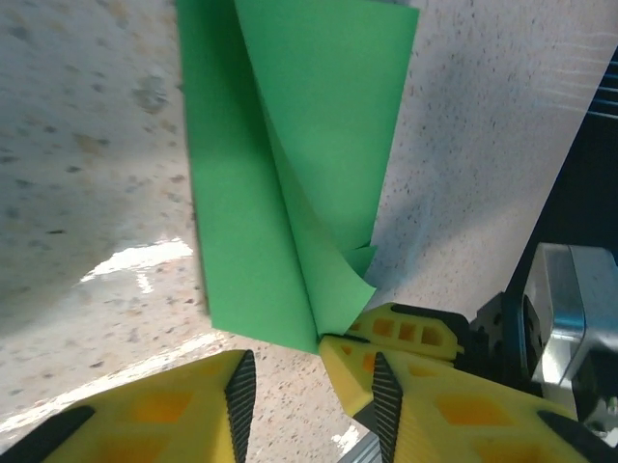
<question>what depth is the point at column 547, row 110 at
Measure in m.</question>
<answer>Approx. 0.369 meters</answer>
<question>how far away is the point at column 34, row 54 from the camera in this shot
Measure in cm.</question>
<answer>Approx. 7.0 centimeters</answer>
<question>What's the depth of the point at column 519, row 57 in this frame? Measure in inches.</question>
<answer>Approx. 10.1 inches</answer>
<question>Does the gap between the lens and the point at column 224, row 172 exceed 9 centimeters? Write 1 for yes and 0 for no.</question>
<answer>1</answer>
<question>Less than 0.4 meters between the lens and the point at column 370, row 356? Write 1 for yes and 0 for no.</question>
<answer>1</answer>
